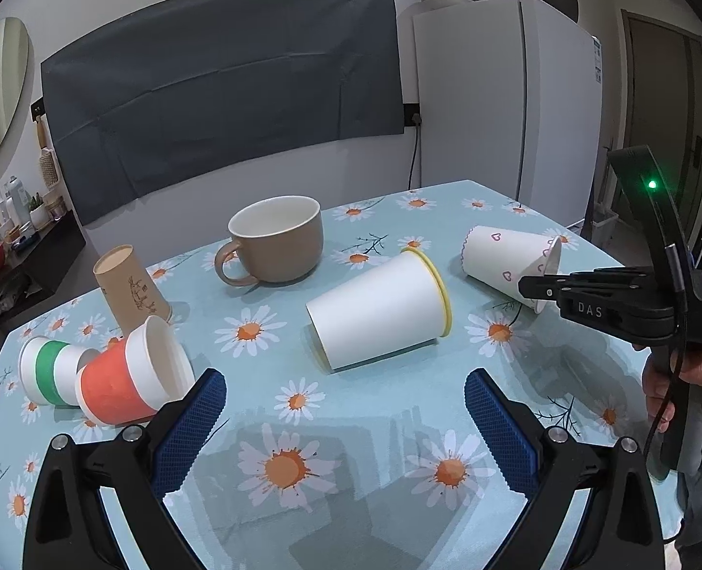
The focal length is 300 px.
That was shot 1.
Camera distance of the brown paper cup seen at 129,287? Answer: 23.0 cm
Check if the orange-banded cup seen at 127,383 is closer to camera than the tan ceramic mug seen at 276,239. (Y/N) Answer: Y
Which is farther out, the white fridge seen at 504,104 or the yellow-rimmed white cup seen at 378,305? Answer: the white fridge
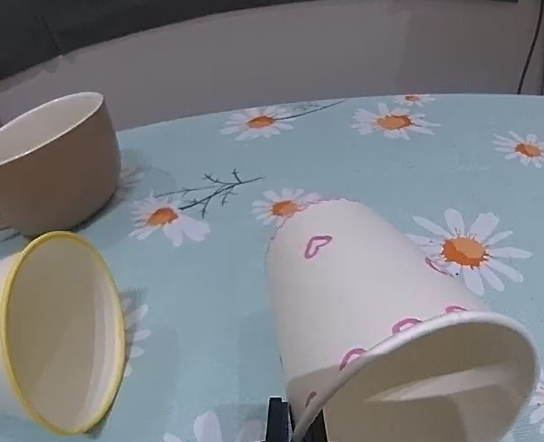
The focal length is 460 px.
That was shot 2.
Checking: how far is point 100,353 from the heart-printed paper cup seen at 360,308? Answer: 12.7 cm
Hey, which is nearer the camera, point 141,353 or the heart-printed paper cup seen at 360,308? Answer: the heart-printed paper cup seen at 360,308
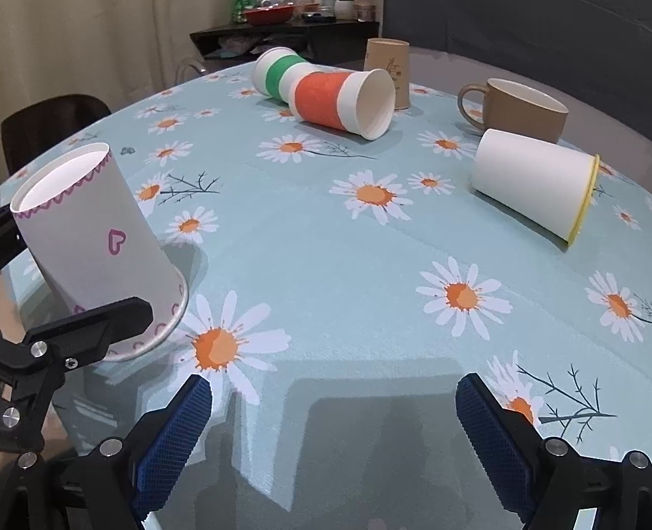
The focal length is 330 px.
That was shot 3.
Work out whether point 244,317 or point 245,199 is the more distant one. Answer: point 245,199
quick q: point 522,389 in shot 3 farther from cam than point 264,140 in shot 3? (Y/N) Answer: N
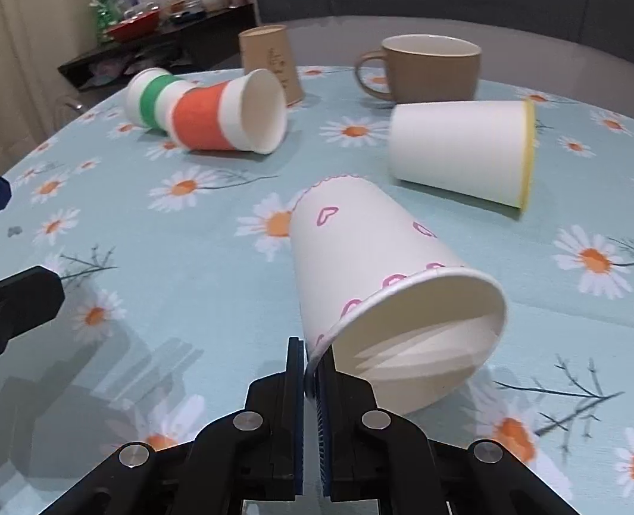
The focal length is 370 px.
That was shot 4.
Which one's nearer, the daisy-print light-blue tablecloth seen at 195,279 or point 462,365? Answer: point 462,365
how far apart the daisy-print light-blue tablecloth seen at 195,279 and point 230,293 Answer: 2.7 cm
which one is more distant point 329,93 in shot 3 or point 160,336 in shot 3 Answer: point 329,93 in shot 3
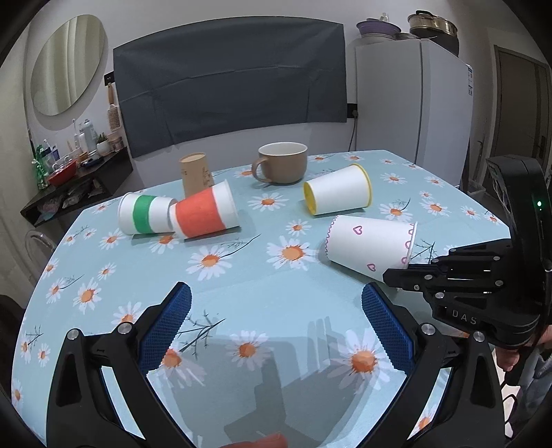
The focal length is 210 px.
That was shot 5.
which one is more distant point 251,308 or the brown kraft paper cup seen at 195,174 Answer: the brown kraft paper cup seen at 195,174
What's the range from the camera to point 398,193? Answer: 37.8 cm
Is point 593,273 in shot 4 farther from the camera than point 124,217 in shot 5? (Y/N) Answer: N
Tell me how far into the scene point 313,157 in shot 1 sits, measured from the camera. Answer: 90.1 cm
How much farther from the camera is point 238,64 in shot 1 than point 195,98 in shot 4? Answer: 35.5 cm
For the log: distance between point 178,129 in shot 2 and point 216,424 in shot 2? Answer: 28.2 cm
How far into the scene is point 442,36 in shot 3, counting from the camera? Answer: 80.4 cm
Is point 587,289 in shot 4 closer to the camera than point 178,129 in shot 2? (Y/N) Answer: Y
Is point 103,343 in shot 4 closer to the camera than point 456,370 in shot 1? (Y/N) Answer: Y
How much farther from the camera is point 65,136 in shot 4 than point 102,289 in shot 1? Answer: 23.6 cm
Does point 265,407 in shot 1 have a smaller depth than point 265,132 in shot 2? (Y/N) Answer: Y
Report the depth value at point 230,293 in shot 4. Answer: 19.6 cm
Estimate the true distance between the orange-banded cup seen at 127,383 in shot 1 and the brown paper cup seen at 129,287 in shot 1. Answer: 12.0 cm
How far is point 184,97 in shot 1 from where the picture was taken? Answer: 62.0 cm
